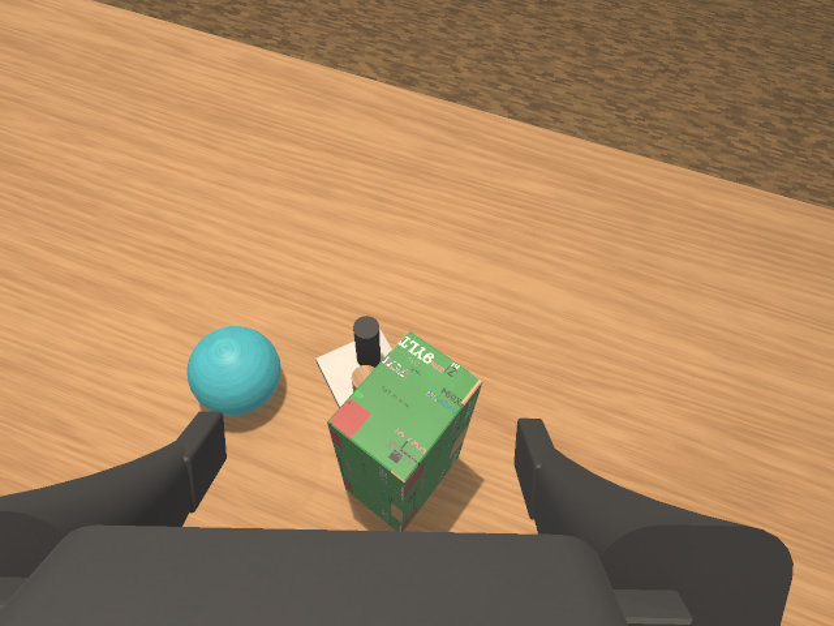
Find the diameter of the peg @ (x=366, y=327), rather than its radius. 2 cm
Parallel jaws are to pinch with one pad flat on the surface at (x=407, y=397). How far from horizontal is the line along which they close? 90 deg
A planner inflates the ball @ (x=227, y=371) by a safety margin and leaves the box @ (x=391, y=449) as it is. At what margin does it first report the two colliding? 8 cm
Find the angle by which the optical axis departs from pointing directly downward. 31 deg
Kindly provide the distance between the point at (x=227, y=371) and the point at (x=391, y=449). 16 cm
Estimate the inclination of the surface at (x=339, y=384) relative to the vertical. 89 deg
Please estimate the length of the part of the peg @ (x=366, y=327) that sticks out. 5 cm
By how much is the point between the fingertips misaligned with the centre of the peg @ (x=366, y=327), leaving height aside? 16 cm
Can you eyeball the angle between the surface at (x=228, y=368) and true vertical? 66 deg
